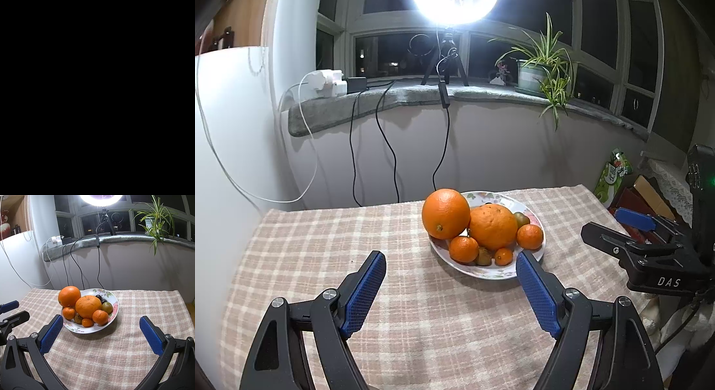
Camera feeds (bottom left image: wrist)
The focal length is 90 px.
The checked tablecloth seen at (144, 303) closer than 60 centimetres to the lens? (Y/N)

Y

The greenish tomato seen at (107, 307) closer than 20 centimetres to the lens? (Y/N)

N

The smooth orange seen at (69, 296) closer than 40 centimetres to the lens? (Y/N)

Y

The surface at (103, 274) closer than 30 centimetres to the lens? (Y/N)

N

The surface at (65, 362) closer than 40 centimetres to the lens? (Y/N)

Y

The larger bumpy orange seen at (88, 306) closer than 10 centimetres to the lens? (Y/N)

N

